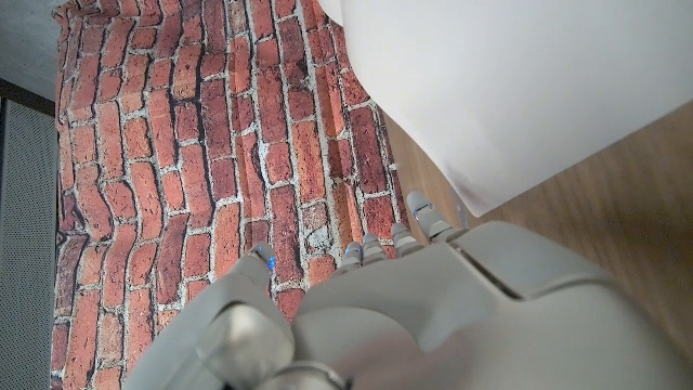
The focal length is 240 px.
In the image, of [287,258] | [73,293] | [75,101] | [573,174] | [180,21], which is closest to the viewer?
[573,174]

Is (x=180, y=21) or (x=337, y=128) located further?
(x=180, y=21)

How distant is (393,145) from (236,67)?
438 millimetres

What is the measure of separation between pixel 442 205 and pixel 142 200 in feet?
2.221

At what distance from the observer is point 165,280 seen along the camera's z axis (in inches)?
20.56

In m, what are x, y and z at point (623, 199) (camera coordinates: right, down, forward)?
(0.103, 0.000, 0.088)

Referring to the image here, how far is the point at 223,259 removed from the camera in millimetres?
519

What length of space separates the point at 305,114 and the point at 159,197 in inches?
15.73

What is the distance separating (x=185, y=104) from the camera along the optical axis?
1.915 feet

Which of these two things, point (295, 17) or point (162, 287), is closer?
point (162, 287)

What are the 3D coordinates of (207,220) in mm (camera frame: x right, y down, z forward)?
(-308, 40, 553)

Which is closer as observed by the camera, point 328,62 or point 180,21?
point 328,62

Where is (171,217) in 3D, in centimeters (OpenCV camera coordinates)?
(-40.8, 3.5, 57.8)

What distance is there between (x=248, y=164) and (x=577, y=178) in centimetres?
55.9

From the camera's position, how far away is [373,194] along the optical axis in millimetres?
512

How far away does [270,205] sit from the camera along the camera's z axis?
53.7 cm

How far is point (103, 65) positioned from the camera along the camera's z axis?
25.14 inches

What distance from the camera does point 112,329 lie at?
520 mm

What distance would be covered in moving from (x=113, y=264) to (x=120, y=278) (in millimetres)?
40

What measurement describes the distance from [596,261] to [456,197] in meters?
0.132

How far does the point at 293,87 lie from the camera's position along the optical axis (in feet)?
1.911

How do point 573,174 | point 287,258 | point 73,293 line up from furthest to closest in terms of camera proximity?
point 73,293 → point 287,258 → point 573,174

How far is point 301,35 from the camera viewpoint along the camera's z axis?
0.617 m
